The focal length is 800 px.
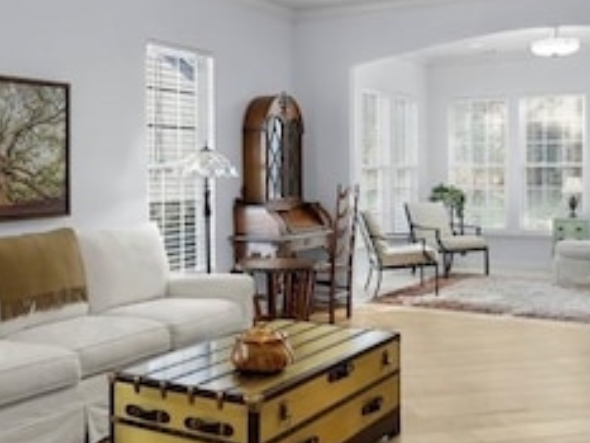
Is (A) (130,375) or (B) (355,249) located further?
(B) (355,249)

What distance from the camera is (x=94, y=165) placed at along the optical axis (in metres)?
5.10

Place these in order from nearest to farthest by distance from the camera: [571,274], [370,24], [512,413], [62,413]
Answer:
[62,413], [512,413], [370,24], [571,274]

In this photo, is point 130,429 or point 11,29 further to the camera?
point 11,29

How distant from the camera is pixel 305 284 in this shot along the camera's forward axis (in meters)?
6.34

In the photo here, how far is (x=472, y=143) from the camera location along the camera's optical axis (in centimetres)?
1020

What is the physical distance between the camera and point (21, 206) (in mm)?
4532

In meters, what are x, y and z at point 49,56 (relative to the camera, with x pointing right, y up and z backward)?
(-1.48, 0.99, -4.72)

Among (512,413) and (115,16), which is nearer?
(512,413)

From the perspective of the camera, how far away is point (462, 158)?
33.7 ft

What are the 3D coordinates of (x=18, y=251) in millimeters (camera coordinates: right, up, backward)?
(-1421, -150, -4094)

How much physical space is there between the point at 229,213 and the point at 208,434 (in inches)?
143

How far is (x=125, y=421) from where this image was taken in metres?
3.15

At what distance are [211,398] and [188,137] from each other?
11.3 ft

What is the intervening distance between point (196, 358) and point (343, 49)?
4349 millimetres

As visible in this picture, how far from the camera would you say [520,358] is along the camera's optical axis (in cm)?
543

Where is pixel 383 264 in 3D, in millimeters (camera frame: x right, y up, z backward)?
(843, -398, -7871)

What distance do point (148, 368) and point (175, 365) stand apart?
11 cm

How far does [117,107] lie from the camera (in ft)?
17.3

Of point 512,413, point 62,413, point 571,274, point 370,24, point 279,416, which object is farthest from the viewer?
point 571,274

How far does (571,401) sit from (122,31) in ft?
11.6

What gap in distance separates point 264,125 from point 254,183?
1.58ft

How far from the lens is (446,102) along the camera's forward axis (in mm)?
10234
